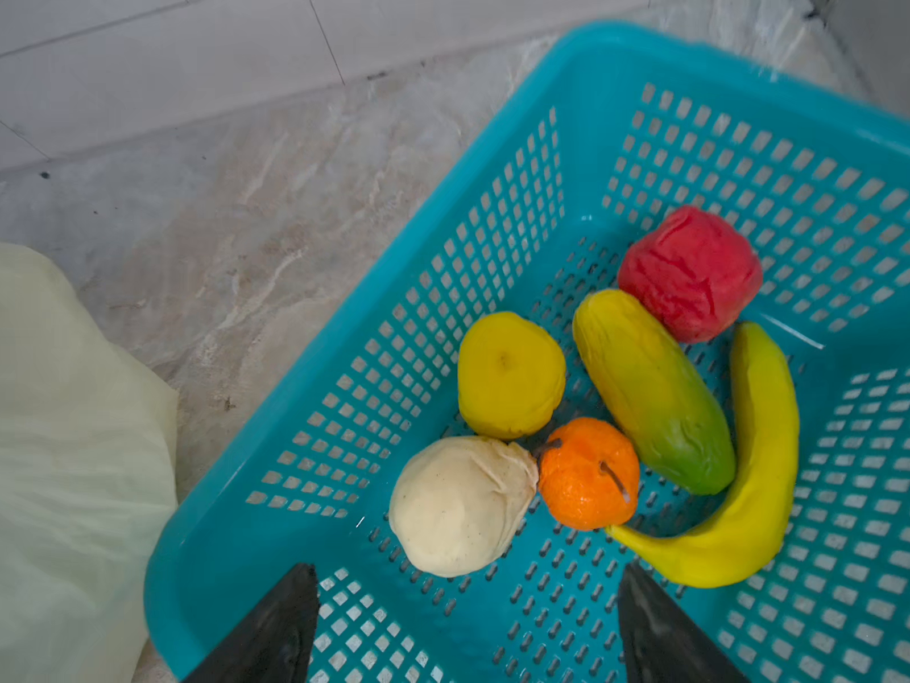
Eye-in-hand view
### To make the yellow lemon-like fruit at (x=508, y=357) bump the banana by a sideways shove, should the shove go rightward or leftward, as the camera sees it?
rightward

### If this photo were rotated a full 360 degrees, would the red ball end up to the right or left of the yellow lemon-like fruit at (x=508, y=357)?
right

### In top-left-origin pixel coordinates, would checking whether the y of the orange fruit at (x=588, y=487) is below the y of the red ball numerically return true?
no

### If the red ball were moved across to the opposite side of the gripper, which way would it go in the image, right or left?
left

